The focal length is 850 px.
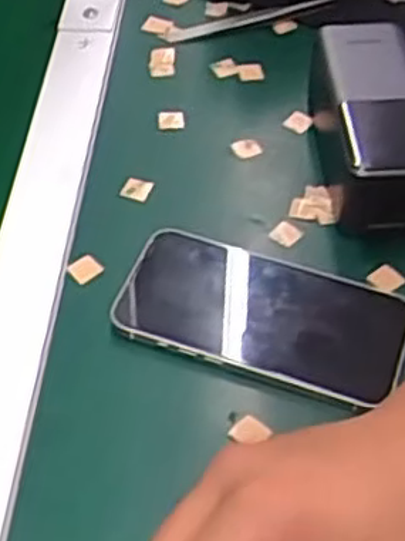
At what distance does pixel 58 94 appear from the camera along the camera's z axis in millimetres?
619

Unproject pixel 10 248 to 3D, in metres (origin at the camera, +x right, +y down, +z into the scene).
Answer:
(-0.152, -0.017, 0.677)

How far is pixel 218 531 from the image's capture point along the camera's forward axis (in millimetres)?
291

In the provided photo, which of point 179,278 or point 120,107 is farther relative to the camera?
point 120,107

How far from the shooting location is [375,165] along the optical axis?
450 millimetres

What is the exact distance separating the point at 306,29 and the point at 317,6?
1.7 centimetres

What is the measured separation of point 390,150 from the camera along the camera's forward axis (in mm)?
458

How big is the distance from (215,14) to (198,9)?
0.015 m

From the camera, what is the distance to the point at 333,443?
12.56 inches

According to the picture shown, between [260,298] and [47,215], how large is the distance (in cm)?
27.7

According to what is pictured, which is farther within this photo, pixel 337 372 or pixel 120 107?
pixel 120 107

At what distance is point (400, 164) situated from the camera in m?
0.449

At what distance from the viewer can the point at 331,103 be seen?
0.543 m

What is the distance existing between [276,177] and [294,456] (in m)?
0.249

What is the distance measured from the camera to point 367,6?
2.039ft

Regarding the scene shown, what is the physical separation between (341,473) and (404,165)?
0.202 metres

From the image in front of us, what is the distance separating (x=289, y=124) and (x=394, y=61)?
0.242 ft

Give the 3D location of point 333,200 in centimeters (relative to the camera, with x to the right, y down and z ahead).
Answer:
(7.6, -4.1, 49.9)

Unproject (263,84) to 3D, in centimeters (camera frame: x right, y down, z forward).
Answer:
(4.1, -12.5, 58.2)

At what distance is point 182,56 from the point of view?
595 millimetres
